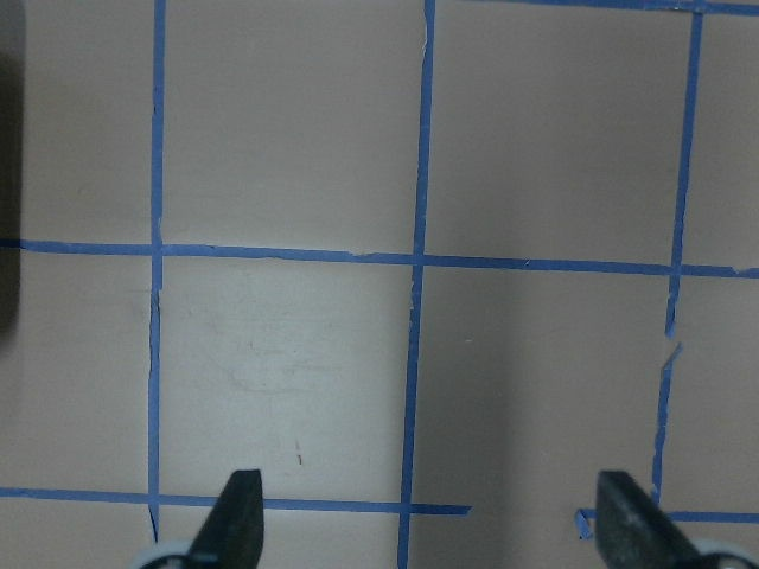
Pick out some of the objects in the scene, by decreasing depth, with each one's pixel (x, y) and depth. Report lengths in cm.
1. blue tape: [675, 516]; 53.8 cm
2. blue tape: [585, 531]; 53.4 cm
3. blue tape: [25, 493]; 52.6 cm
4. blue tape: [667, 371]; 52.6 cm
5. blue tape: [687, 269]; 51.8 cm
6. blue tape: [46, 247]; 50.7 cm

